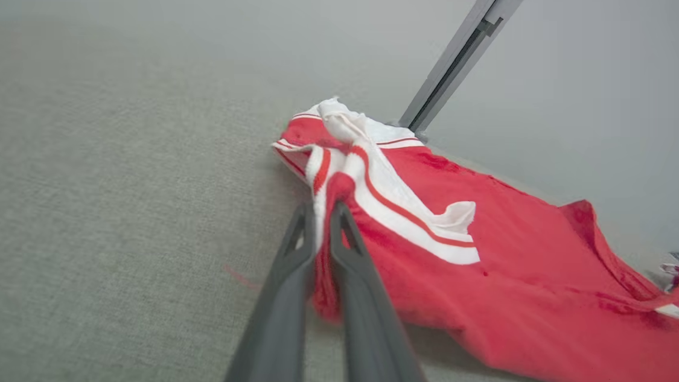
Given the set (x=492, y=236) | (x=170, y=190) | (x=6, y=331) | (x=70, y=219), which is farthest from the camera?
(x=492, y=236)

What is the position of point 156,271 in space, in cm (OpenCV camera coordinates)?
(-9.9, 4.4, 15.6)

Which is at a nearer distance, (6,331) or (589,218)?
(6,331)

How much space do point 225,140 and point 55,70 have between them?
16.3 cm

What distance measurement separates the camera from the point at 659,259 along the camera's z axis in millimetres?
432

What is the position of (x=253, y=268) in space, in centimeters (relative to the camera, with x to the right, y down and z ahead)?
(-5.2, 4.7, 17.8)

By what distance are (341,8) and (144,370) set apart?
0.594 meters

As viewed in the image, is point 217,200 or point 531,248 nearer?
point 217,200

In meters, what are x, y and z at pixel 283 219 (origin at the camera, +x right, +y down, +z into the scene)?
(-0.040, 0.021, 0.211)

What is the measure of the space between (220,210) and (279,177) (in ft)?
0.190

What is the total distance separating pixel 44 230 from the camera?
0.148m

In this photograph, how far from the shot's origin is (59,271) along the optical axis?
13.9 centimetres

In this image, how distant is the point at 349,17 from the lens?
550 mm

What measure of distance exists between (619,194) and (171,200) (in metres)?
1.060

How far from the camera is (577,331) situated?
0.777 feet

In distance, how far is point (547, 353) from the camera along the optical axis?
0.202m

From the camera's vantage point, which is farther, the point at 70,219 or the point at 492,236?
the point at 492,236

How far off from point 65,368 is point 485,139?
799mm

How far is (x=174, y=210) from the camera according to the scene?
0.605 ft

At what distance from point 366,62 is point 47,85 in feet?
1.680

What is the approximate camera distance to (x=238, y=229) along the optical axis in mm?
192

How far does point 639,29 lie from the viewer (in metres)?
0.532

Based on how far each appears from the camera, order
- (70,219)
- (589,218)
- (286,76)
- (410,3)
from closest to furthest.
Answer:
(70,219)
(589,218)
(410,3)
(286,76)
